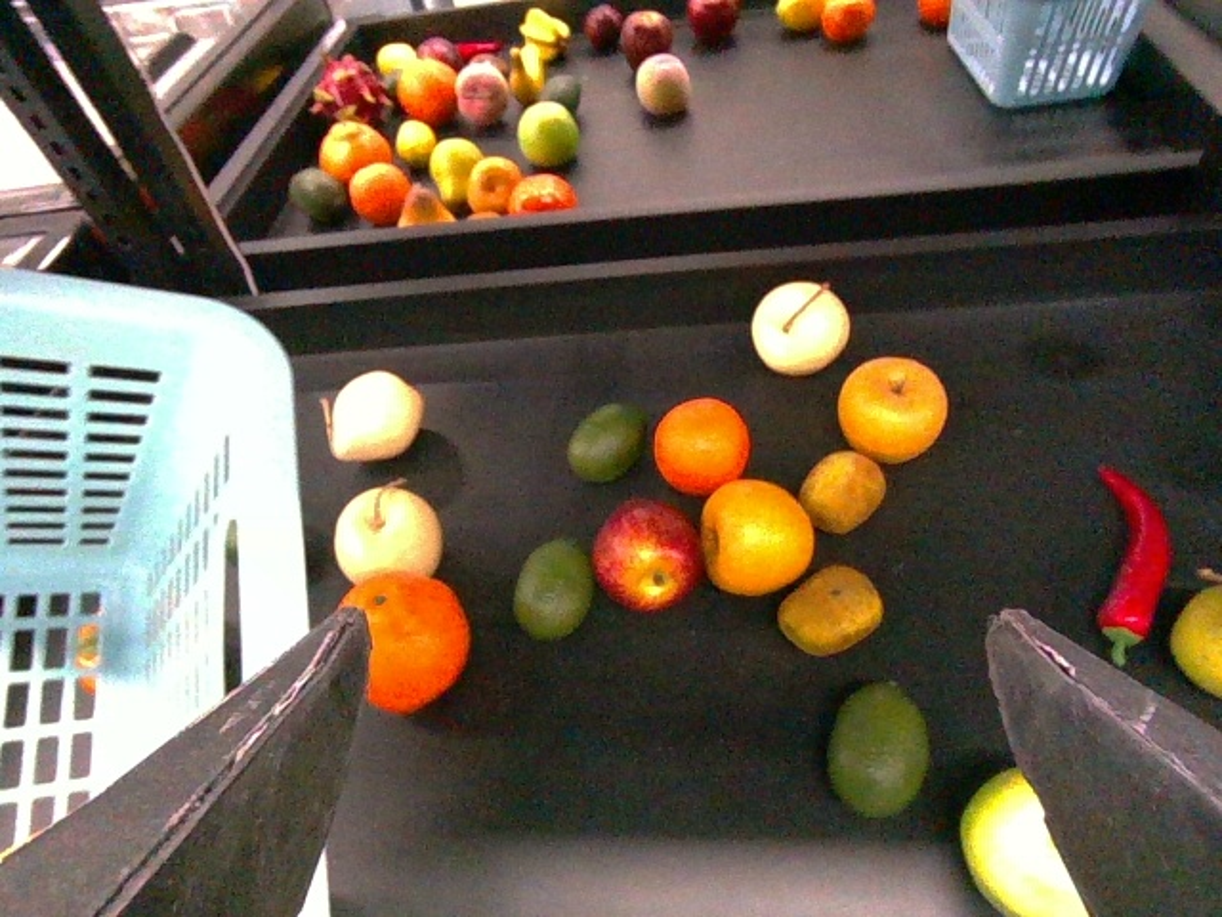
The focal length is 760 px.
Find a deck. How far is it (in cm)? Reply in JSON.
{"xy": [671, 803], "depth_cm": 50.2}
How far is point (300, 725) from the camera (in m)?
0.080
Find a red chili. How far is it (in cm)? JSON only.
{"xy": [1142, 554], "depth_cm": 55.7}
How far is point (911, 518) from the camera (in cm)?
63.0
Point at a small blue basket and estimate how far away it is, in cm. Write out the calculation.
Location: (1041, 48)
Opposite edges: (955, 54), (1129, 54)
Span in pixels = 1129 - 955 = 174 px
True span: about 24.6 cm
Depth = focal length * true span / span in pixels = 760 * 24.6 / 174 = 107.4 cm
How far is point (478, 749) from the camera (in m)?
0.543
